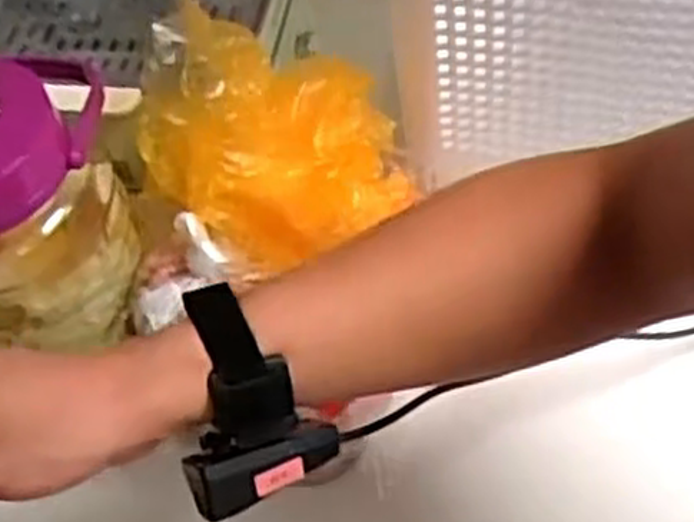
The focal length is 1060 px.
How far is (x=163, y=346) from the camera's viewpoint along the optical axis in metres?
0.46

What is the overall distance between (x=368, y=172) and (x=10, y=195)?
241 mm

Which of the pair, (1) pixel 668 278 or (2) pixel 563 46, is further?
(2) pixel 563 46

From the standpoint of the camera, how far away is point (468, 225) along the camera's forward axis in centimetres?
46.5

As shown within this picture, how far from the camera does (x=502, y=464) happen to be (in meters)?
0.69

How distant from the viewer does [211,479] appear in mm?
476

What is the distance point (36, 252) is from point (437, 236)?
1.005 ft

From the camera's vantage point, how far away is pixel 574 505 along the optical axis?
0.69 metres

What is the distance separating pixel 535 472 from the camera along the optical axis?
69.1 centimetres

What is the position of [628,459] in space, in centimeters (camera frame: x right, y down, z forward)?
(18.8, 13.3, 69.3)

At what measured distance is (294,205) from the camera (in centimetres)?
68.2

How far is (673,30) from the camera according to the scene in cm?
66.0

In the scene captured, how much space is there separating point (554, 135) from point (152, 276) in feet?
0.97

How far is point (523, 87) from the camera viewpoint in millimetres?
721

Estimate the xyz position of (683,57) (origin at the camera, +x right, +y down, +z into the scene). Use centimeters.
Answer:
(21.8, -13.1, 67.9)

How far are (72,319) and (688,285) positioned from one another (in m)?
0.40

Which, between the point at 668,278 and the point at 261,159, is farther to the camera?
the point at 261,159

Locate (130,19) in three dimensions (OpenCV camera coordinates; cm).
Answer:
(-17.2, -19.3, 86.2)

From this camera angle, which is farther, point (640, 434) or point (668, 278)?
point (640, 434)

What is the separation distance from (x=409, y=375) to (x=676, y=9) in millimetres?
320

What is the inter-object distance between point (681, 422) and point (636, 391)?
0.123 feet
